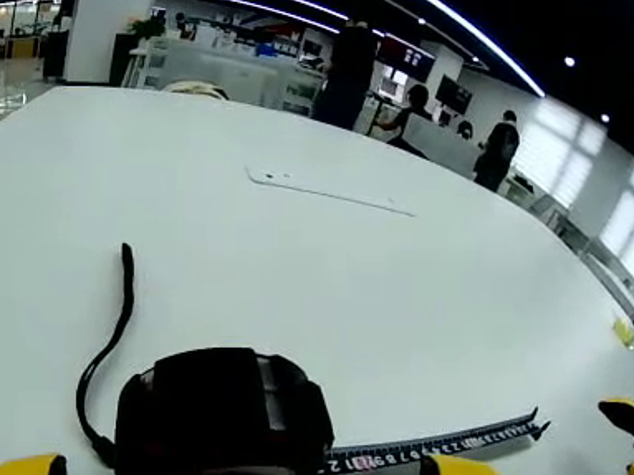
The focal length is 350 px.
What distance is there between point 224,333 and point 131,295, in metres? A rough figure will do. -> 0.07 m or so.
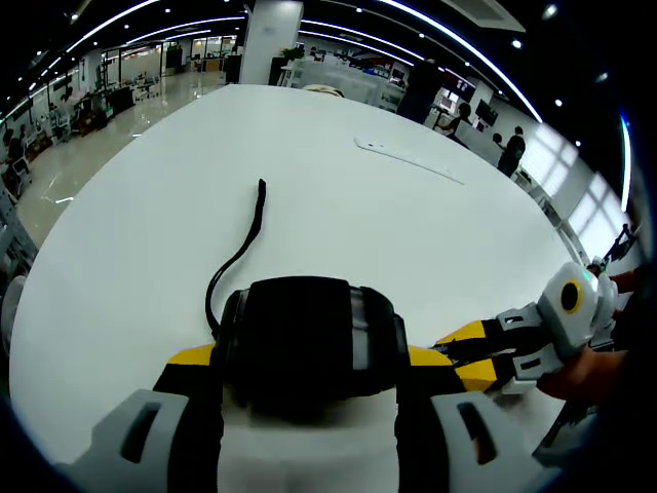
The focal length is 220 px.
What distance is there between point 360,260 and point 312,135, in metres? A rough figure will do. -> 0.29 m or so.
